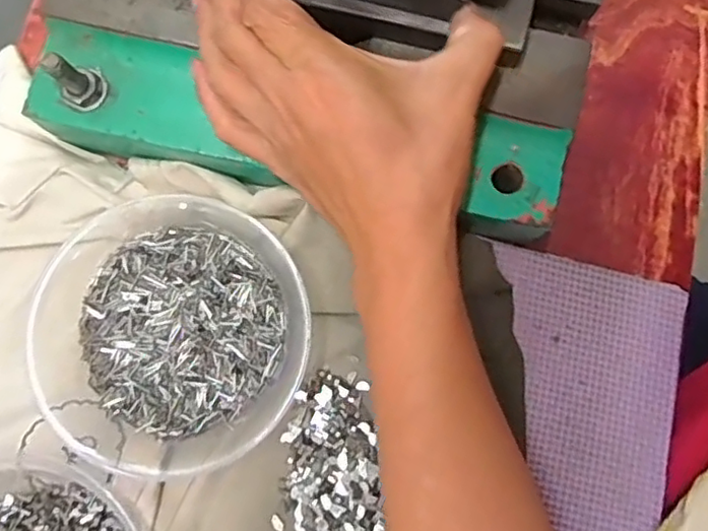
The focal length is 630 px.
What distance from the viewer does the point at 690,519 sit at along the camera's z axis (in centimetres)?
29.3

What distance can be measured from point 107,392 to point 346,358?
114 mm

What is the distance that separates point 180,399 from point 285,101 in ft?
0.499

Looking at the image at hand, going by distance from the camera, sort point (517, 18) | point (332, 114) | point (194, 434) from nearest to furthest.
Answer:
point (332, 114) < point (517, 18) < point (194, 434)

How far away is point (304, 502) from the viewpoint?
0.317 metres

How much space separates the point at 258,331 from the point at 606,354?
0.179 metres

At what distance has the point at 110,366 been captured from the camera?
0.305 metres

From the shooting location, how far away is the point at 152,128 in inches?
11.63

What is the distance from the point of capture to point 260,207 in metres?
0.310

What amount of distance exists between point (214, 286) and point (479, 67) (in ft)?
0.522

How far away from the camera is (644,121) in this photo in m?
0.350

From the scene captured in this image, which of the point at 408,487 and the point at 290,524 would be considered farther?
the point at 290,524

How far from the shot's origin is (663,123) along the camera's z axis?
1.148ft

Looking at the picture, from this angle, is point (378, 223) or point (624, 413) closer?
point (378, 223)

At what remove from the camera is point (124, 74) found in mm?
300

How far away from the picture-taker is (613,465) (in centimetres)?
32.5

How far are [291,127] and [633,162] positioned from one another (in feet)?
0.693

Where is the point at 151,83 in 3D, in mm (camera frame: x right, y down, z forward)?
(-95, -87, 296)

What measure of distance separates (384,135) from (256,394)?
0.144 metres

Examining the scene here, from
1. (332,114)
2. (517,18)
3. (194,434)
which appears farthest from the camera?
(194,434)

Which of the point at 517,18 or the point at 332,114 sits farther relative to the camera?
the point at 517,18

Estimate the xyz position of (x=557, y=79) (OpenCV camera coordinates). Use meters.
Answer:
(0.095, -0.087, 0.285)

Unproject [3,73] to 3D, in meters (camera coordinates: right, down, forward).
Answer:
(-0.197, -0.109, 0.356)
